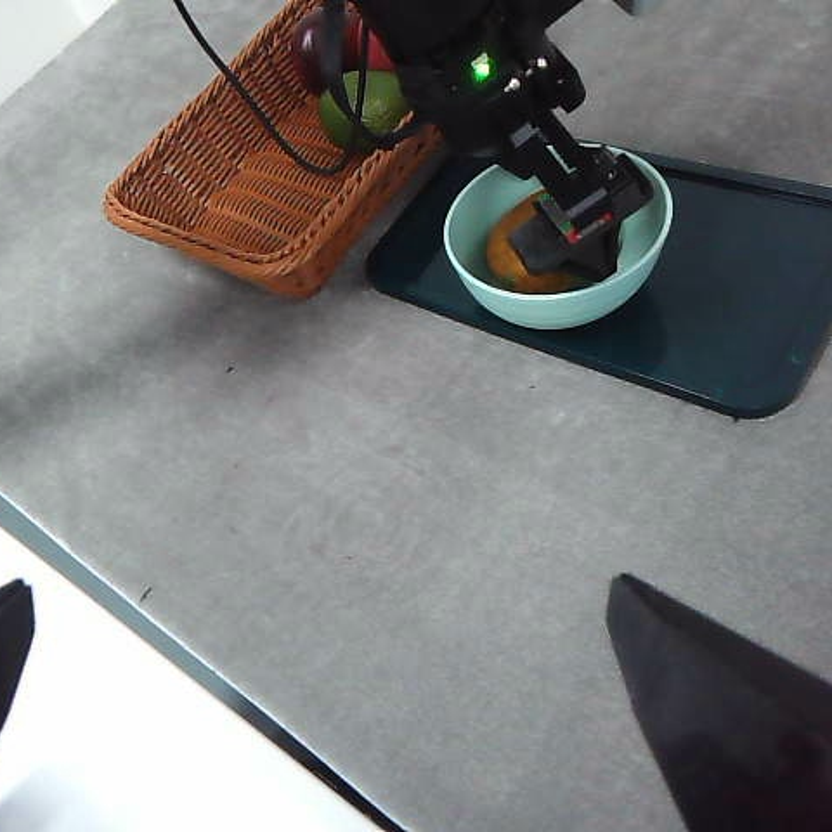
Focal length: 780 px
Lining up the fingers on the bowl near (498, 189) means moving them 10.7 centimetres to the right and 2.7 centimetres up.
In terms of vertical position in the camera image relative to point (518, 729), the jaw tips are further up.
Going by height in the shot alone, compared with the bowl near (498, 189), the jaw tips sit lower.
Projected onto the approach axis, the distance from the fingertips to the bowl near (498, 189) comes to 38.6 centimetres.
